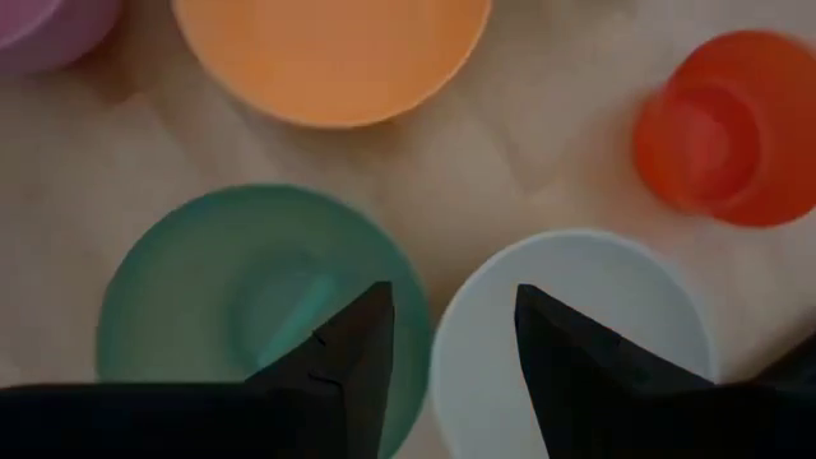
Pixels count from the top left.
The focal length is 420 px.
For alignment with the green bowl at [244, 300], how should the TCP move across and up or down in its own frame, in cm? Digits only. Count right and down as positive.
[-11.5, 7.5]

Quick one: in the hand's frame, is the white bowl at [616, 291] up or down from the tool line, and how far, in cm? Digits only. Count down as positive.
7.1

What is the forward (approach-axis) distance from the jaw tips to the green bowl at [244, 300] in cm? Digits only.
13.0

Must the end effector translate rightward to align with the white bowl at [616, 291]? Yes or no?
yes

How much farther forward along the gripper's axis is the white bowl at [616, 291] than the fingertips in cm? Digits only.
13.6

